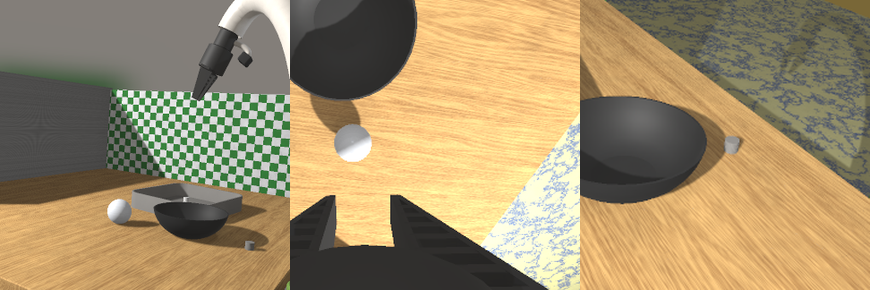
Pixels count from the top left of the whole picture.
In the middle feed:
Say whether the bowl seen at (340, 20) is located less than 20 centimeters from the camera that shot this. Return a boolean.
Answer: false
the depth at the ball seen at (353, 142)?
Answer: approx. 44.5 centimeters
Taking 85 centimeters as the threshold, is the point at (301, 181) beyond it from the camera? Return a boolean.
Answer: false
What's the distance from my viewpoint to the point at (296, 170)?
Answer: approx. 51.3 centimeters
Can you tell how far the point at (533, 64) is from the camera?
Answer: approx. 53.5 centimeters
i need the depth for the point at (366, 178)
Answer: approx. 57.9 centimeters
